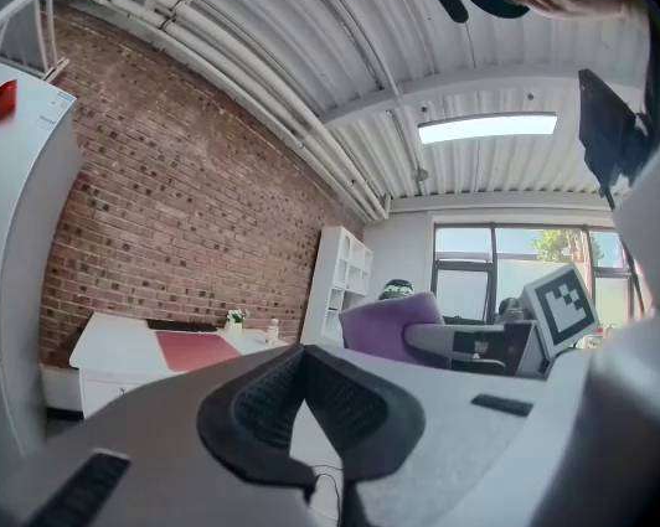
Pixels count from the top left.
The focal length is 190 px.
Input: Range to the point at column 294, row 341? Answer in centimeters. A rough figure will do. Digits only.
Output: 197
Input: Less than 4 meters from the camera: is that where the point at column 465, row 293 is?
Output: yes
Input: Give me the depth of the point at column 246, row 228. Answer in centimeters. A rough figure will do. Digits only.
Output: 138
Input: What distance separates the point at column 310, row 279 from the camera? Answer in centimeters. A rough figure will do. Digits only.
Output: 214
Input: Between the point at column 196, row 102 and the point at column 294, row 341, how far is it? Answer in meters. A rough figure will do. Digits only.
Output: 2.39
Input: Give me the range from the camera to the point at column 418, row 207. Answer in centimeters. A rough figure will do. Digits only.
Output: 287
